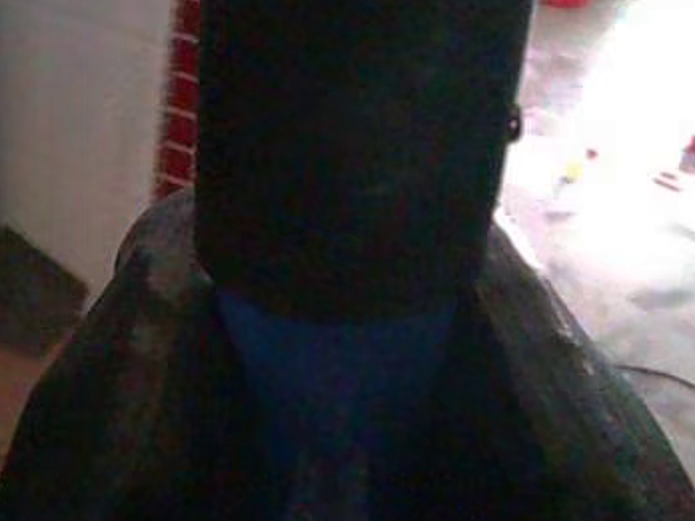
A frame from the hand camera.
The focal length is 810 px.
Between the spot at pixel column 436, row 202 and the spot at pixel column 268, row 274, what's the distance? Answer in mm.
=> 14 millimetres.
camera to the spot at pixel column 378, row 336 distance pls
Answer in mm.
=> 66 millimetres.
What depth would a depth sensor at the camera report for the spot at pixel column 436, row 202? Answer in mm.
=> 62 millimetres.
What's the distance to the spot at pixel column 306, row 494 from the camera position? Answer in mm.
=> 75 millimetres.
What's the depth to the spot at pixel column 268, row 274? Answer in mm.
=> 63 millimetres.
